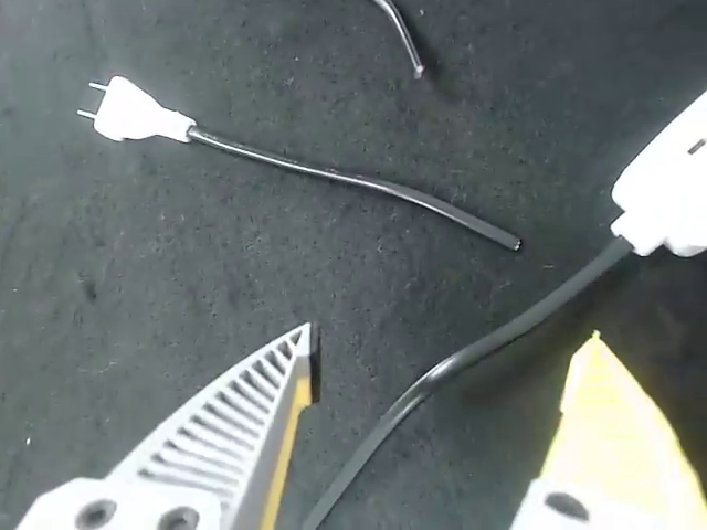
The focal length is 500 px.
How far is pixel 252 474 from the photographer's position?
82 mm

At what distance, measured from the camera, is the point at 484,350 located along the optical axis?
0.151m

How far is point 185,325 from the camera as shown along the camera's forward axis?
184mm

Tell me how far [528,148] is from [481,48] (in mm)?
39

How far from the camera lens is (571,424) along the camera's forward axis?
3.72 inches

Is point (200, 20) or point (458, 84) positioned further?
point (200, 20)

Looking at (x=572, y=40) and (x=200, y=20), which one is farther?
(x=200, y=20)

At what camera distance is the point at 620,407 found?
97mm

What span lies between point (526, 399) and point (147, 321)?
0.442 ft

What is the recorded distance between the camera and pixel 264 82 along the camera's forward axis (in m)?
0.193

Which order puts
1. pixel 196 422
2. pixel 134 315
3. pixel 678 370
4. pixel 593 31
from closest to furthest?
pixel 196 422 → pixel 678 370 → pixel 593 31 → pixel 134 315

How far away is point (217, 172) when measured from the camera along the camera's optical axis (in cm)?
19.2

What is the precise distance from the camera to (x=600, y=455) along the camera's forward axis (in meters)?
0.086

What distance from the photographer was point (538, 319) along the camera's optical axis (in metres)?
0.148

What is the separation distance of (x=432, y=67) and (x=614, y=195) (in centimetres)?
7.2

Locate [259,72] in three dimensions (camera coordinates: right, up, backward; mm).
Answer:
(-32, 72, -194)

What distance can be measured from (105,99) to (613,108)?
0.596 ft

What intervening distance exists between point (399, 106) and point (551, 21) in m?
0.055

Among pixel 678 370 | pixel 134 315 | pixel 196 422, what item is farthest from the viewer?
pixel 134 315

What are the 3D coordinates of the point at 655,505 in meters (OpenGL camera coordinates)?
(0.047, -0.037, -0.075)

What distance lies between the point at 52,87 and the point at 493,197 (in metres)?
0.199

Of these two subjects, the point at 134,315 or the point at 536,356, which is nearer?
the point at 536,356

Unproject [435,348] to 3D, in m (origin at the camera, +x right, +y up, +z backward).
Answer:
(0.029, -0.028, -0.155)
